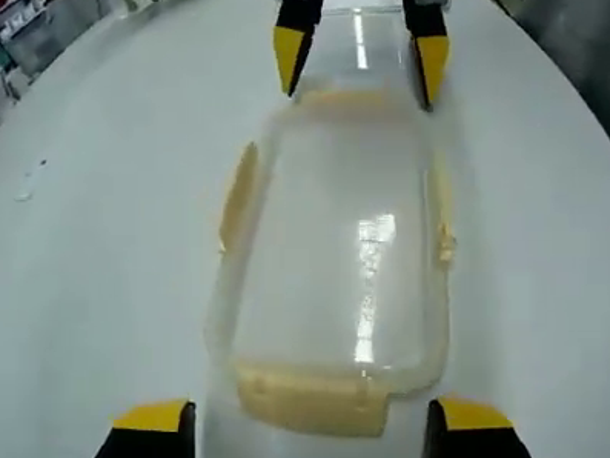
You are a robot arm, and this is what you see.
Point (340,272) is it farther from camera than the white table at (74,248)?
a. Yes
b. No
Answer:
b.
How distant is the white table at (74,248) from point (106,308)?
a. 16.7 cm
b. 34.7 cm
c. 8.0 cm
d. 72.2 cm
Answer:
c.
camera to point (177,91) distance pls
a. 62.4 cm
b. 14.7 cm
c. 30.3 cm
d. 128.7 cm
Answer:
c.
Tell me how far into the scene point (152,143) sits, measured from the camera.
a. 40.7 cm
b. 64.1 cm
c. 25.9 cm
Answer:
c.
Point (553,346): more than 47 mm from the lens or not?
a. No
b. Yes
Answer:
b.
